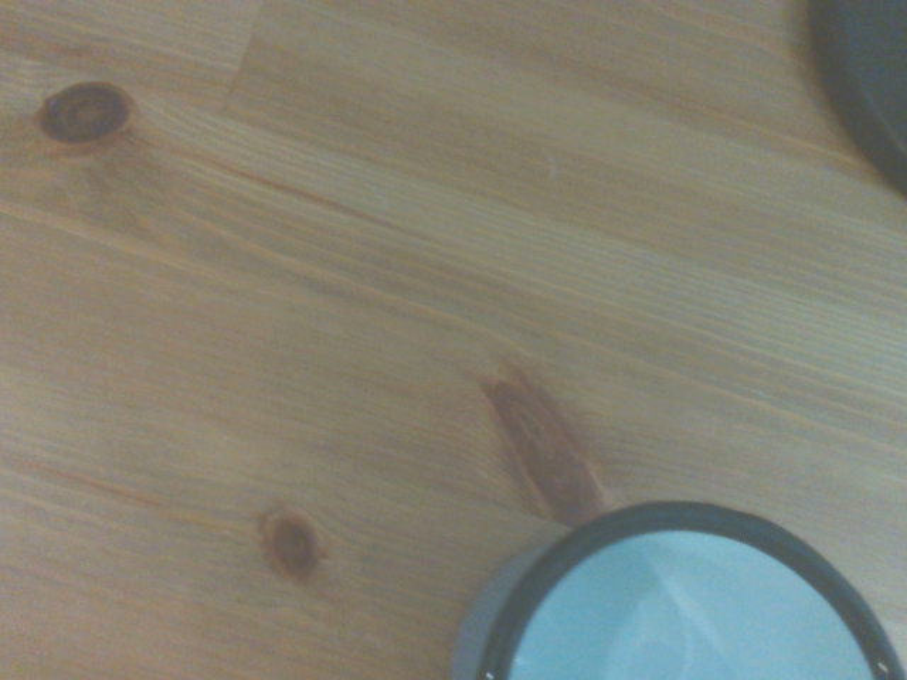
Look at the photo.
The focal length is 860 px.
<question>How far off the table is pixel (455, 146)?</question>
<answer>0.0 cm</answer>
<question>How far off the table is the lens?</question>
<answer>25.0 cm</answer>
